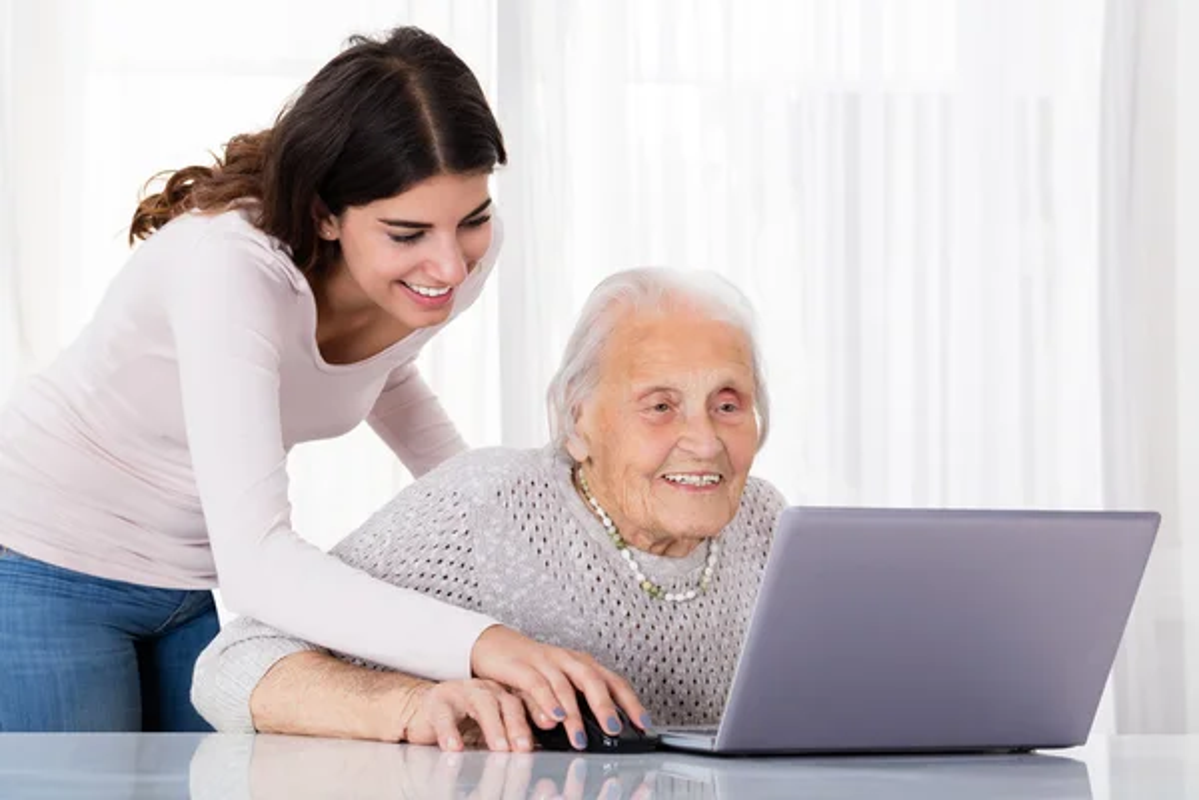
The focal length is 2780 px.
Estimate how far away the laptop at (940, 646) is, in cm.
185.5
